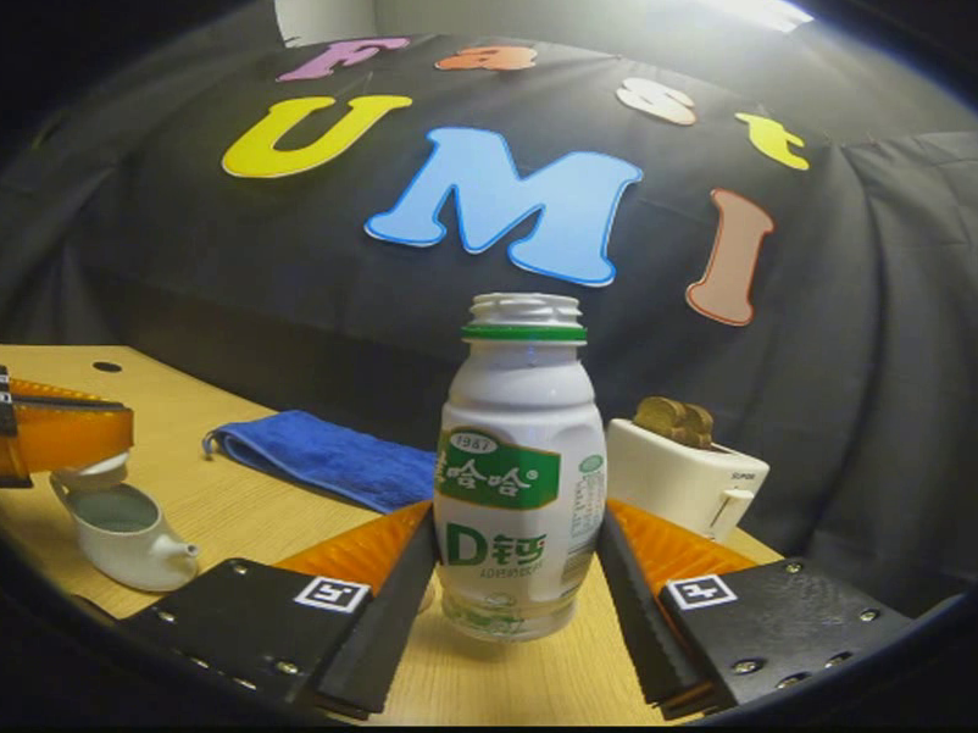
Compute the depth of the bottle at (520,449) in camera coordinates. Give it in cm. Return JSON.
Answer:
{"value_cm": 10.1}
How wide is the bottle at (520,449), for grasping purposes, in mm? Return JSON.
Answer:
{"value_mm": 54}
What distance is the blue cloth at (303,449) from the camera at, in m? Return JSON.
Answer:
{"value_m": 0.314}
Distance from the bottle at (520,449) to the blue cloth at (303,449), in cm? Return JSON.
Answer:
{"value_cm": 28.8}
